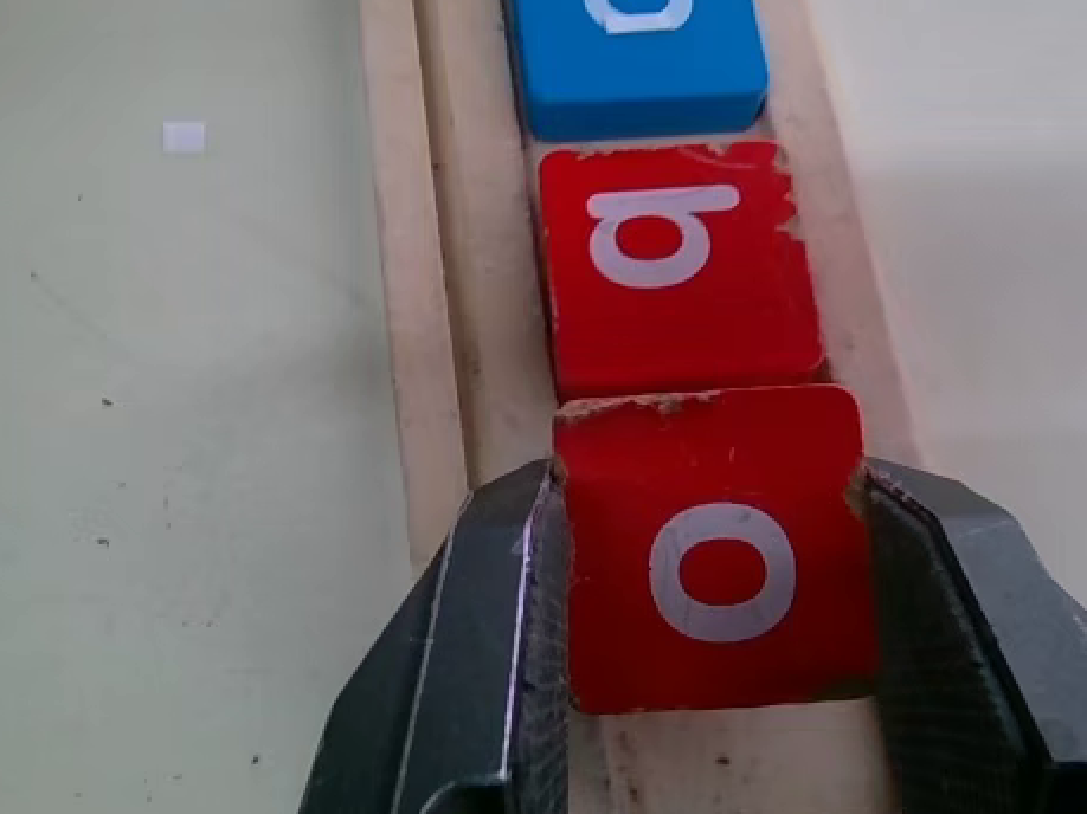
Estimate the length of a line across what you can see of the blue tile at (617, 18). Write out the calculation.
True size: about 3.1 cm
Opposite edges: (514, 25), (751, 10)
Apparent size = sqrt((751 - 514)^2 + (25 - 10)^2) = 237 px
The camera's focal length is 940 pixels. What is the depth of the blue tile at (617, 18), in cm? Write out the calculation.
Distance = focal length * true size / apparent size = 940 * 3.1 / 237 = 12.3 cm
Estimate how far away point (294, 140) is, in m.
0.121
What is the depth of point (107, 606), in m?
0.104
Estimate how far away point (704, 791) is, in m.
0.098
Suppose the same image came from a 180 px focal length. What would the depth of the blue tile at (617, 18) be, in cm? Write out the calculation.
Distance = focal length * true size / apparent size = 180 * 3.1 / 237 = 2.4 cm
